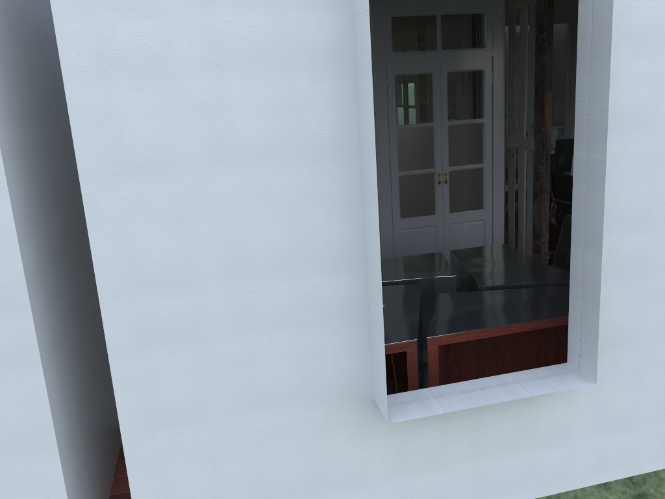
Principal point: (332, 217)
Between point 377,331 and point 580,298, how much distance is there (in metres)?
0.95

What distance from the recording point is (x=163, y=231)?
2.15m

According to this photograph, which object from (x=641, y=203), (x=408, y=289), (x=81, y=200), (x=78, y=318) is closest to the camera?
(x=641, y=203)

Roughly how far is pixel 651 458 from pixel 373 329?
174cm

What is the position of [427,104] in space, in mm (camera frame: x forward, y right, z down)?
(5301, 877, -1042)

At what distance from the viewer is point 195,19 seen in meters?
2.02

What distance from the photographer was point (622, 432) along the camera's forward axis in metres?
2.85

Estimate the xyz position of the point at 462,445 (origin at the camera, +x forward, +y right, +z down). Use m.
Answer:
(2.65, 0.60, 1.05)

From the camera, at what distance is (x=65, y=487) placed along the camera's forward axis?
89.4 inches

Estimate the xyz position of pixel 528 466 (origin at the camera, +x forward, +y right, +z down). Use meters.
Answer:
(2.76, 0.94, 1.20)

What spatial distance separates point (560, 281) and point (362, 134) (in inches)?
88.1

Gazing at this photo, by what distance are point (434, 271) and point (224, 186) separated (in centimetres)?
234

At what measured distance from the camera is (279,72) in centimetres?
213

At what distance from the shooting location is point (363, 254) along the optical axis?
92.5 inches

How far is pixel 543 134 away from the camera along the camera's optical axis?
5320 mm

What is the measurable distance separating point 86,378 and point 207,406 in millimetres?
832

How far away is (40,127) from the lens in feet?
8.18

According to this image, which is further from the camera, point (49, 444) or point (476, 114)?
point (476, 114)

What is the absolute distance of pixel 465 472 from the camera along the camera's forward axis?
106 inches

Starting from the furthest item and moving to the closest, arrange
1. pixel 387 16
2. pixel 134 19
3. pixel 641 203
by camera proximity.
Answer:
pixel 387 16 > pixel 641 203 > pixel 134 19

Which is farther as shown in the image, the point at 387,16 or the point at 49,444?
the point at 387,16

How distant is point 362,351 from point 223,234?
78 centimetres

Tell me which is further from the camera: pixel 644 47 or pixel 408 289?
pixel 408 289
